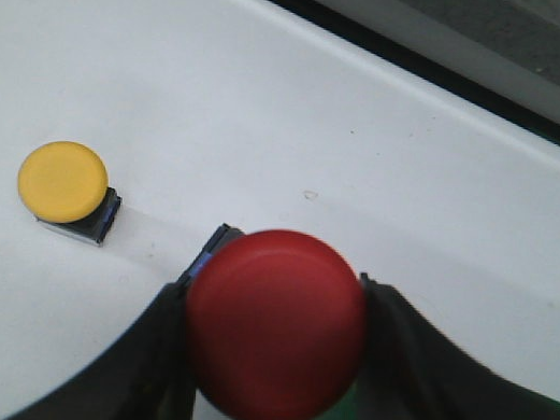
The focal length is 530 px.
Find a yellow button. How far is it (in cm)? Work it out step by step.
Position in the image: (62, 178)
Edges: (32, 212), (92, 151)
Size in the image = sqrt((92 - 32)^2 + (212 - 151)^2) = 86 px
True size: about 3.7 cm
Depth = focal length * true size / size in the image = 530 * 3.7 / 86 = 22.8 cm
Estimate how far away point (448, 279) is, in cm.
34.6
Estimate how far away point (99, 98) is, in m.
0.329
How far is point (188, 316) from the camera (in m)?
0.110
